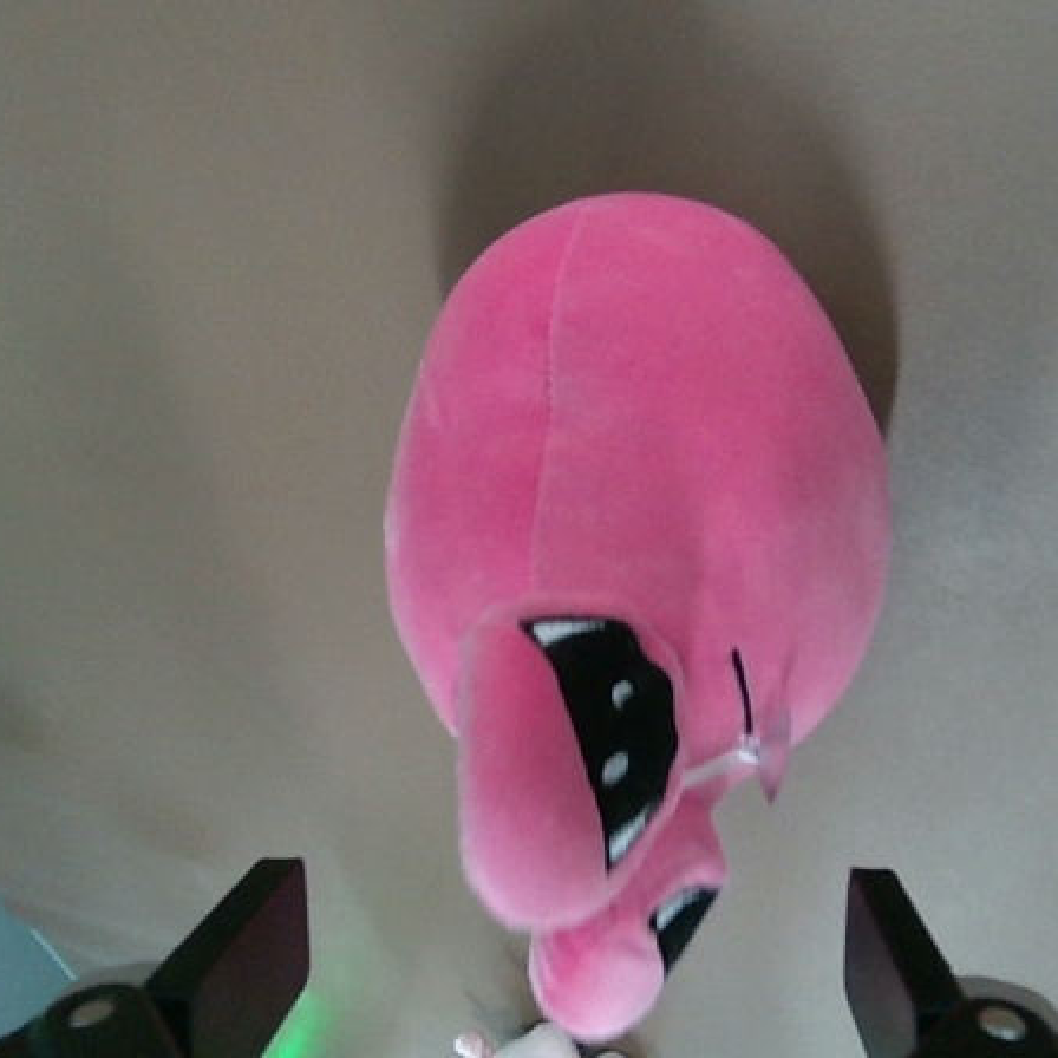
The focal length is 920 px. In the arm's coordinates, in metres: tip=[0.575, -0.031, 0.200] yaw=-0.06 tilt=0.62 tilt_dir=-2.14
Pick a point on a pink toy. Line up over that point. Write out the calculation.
Pink toy: pixel (641, 513)
Spot straight below the gripper: (605, 858)
Error right in the image: about -0.010 m, ignoring height (the point only appears right of the landing spot because of the viewpoint)
Error up in the image: about 0.044 m
Image right, in the arm's axes = (cos(yaw), sin(yaw)) = (cos(-0.06), sin(-0.06)) = (0.998, -0.060)
Image up, in the arm's axes = (-sin(yaw), cos(yaw)) = (0.060, 0.998)
Move = error right * image right + error up * image up = -0.010 * (0.998, -0.060) + 0.044 * (0.060, 0.998) = (-0.007, 0.045) m
New position = tip + move = (0.575, -0.031) + (-0.007, 0.045) = (0.568, 0.014) m
Distance to move = sqrt((-0.007)^2 + 0.045^2) = 0.046 m
Already lined up (within 0.02 m)? 0.046 >= 0.02, so no
